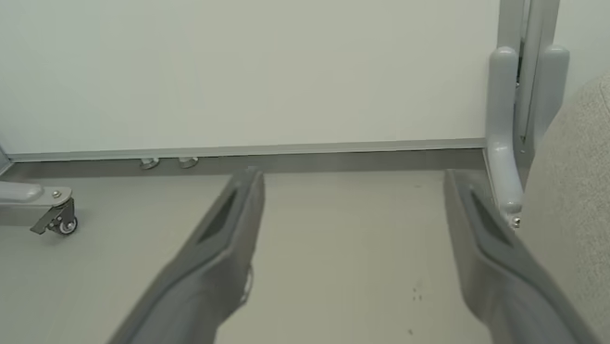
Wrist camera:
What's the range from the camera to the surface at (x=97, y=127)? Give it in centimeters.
86.8 centimeters from the camera.
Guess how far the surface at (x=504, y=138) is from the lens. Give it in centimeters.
The camera is 68.8 centimeters from the surface at (x=504, y=138).
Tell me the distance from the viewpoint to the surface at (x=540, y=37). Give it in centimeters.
Close to 60.3 centimeters.
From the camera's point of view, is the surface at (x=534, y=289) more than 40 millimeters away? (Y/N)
Y
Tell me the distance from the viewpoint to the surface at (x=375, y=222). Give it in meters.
The depth is 0.733 meters.
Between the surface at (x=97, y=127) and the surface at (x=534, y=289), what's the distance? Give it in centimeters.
I'd say 90.5 centimeters.
